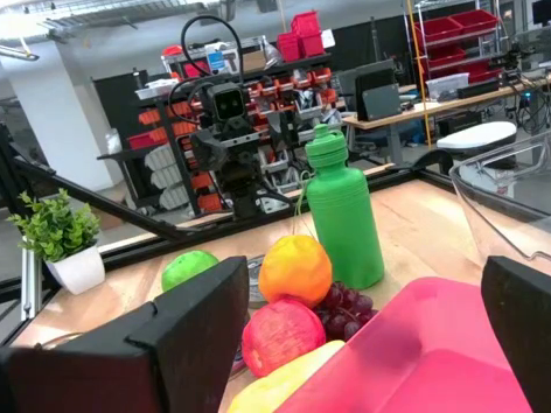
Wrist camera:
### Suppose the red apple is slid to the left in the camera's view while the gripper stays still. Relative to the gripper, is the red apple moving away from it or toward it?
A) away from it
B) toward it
A

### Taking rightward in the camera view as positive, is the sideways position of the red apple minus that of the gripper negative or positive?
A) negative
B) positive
A

